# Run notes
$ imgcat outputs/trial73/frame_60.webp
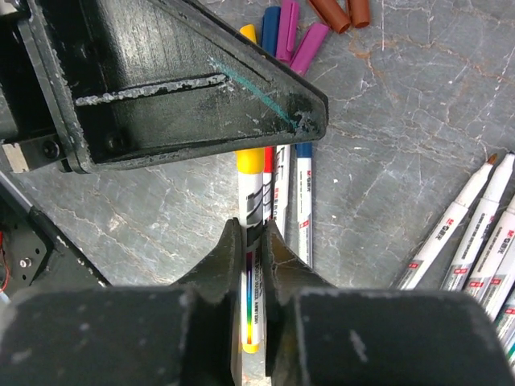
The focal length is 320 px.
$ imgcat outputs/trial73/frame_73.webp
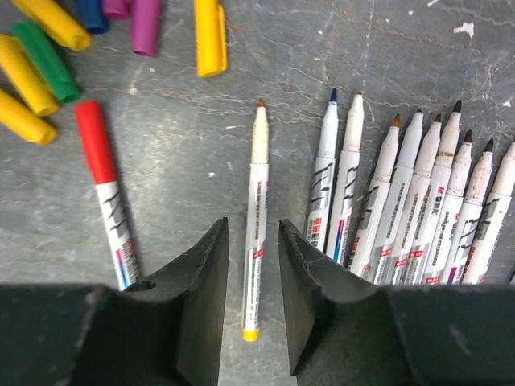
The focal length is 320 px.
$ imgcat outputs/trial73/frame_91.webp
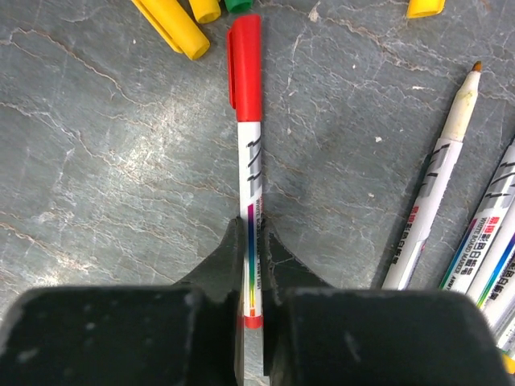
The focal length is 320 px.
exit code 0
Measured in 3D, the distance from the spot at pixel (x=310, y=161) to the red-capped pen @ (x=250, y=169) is 0.03 meters.
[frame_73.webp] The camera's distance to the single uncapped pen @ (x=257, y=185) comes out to 0.16 meters.
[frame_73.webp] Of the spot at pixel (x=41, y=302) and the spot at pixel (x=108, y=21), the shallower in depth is the spot at pixel (x=41, y=302).
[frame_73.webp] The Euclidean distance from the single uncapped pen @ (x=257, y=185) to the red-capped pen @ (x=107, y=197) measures 0.08 meters.
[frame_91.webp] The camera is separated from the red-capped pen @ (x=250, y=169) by 0.14 meters.
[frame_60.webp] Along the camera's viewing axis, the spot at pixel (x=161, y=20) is 0.09 meters out.
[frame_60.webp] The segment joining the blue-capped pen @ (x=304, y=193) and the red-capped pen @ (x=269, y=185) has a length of 0.03 meters.
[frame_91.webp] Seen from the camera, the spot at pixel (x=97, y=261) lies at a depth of 0.16 meters.
